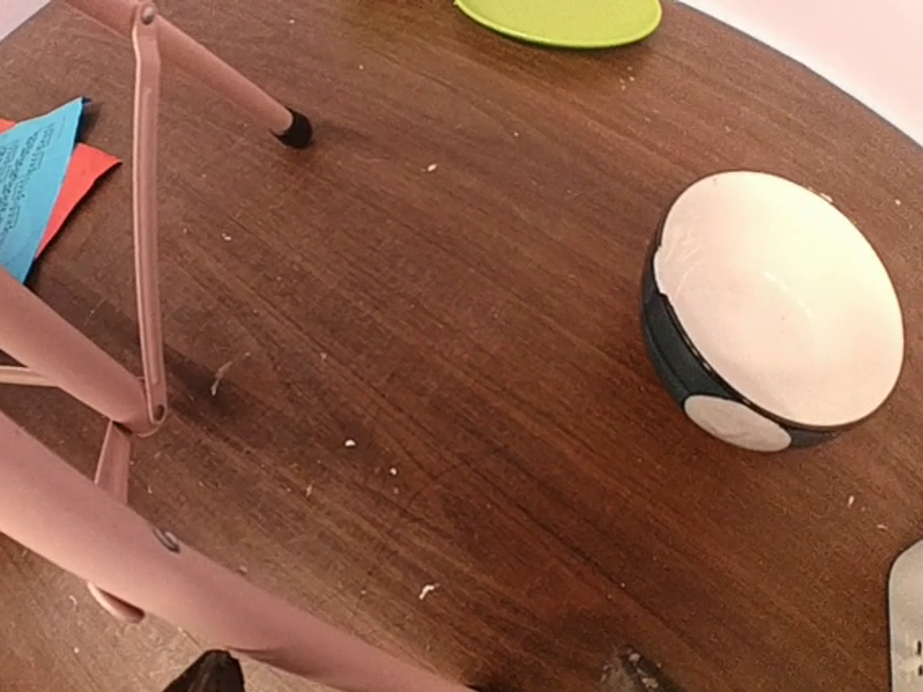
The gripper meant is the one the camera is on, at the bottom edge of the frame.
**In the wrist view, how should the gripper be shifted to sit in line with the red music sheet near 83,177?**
It needs 215 mm left and 92 mm up.

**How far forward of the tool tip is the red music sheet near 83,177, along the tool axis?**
Roughly 262 mm.

